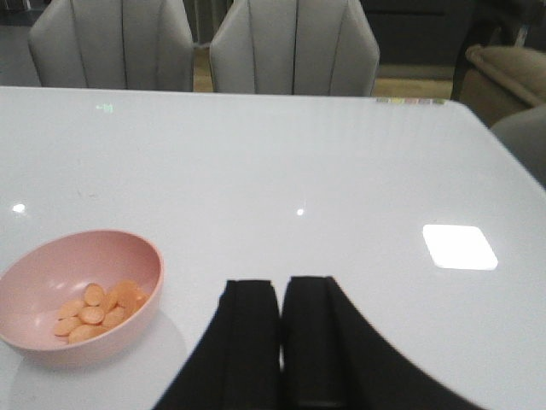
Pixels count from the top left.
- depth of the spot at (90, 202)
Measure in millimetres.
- 536 mm
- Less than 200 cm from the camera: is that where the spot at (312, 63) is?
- yes
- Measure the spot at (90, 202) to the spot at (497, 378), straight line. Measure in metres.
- 0.476 m
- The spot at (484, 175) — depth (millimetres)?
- 605 mm
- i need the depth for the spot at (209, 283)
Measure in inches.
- 16.6 in
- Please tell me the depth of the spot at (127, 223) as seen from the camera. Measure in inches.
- 19.8 in
